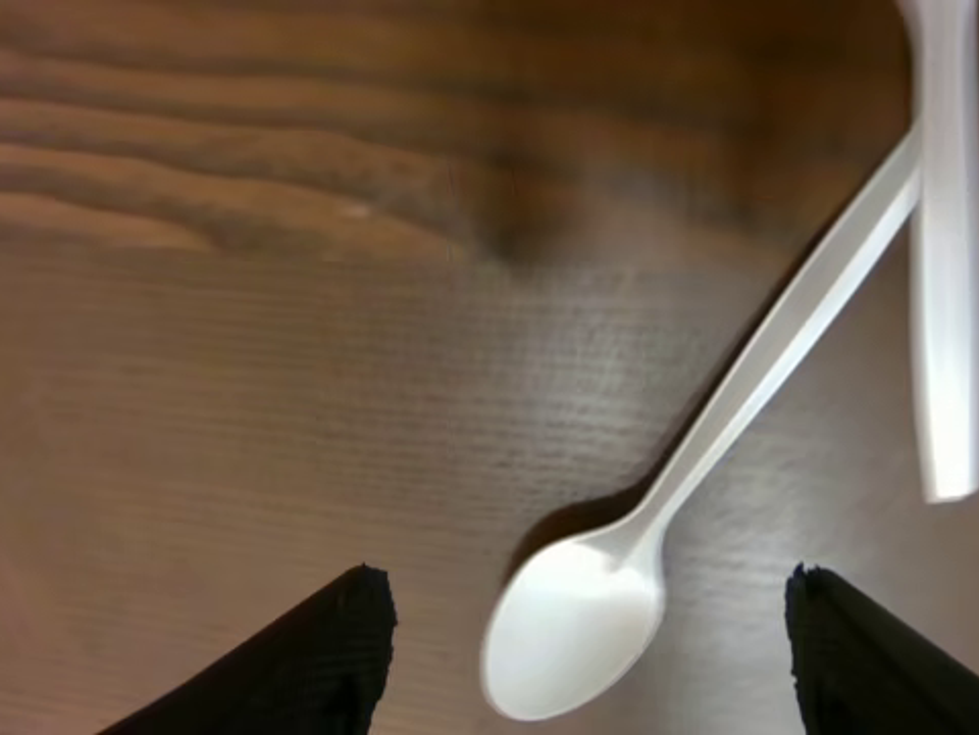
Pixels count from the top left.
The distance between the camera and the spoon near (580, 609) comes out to 16 centimetres.
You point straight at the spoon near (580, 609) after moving 0 centimetres right and 5 centimetres down.
